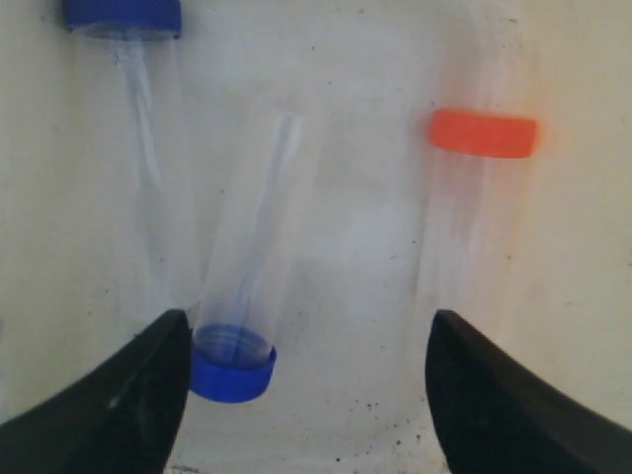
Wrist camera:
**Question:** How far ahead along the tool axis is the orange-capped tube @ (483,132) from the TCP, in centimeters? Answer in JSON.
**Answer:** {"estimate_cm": 6.2}

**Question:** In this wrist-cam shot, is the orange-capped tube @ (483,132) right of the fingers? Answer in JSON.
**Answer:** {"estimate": true}

